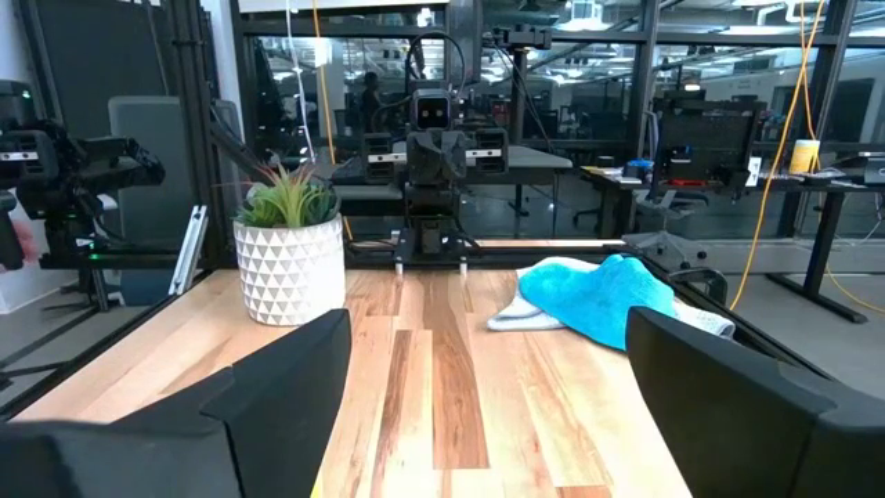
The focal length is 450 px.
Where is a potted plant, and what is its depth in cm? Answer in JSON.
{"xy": [286, 223], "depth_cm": 51.7}
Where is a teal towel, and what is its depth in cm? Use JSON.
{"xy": [588, 298], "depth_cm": 53.4}
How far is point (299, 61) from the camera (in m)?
2.956
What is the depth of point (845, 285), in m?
3.019
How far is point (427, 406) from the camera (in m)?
0.400
